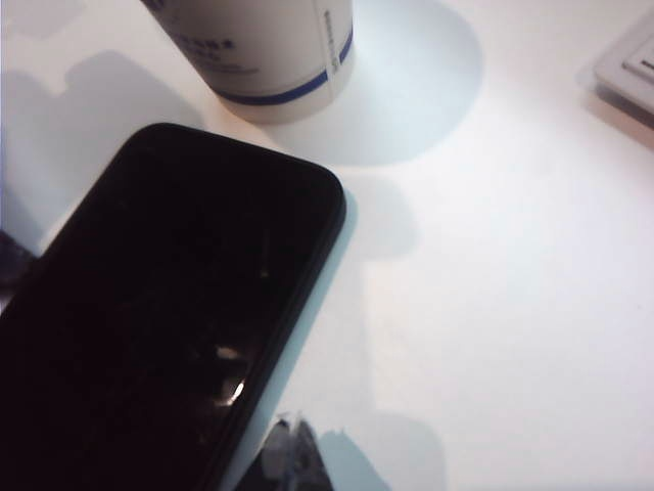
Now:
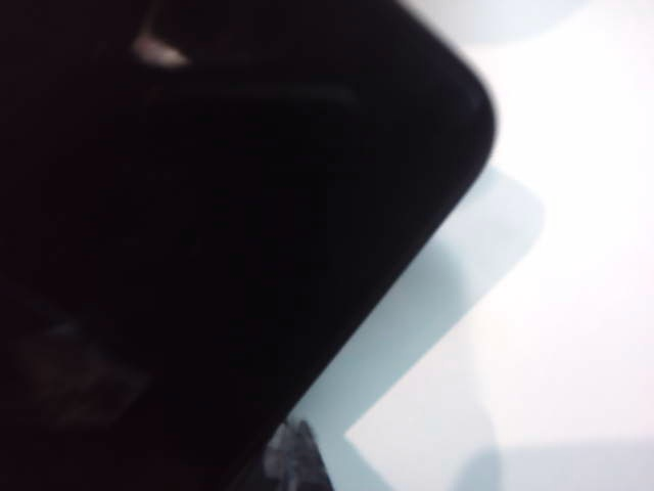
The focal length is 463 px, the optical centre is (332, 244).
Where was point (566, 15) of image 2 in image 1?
[448, 128]
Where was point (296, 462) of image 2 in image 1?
on the gripper
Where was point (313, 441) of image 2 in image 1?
on the gripper
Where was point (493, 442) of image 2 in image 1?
out of view
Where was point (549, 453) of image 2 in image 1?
out of view
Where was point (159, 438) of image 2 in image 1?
out of view
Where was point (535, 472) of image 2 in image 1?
out of view
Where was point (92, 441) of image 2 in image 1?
out of view
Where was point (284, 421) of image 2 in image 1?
on the gripper
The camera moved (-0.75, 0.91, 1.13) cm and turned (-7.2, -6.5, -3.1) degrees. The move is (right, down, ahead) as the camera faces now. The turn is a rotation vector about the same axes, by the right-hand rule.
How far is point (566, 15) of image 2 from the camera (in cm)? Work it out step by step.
Same point in image 1: (448, 128)
Lens distortion: small
Without the rotation = (448, 128) rotated by (7.2, 6.5, 3.1) degrees = (520, 67)
Parallax in y = 67 − 15 = 52 px
Pixels from centre = 67 − 244 = -177 px
Depth = (focal length × move down − pixels from centre × move ahead) / parallax = (463 × 0.91 − (-177) × 1.13) / 52 = (421.33 − (-200.01)) / 52 = 621.34 / 52 = 11.9 cm
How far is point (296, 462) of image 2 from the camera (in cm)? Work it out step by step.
Same point in image 1: it moves with the camera, so can't triangulate
Depth ≈ 8.3 cm
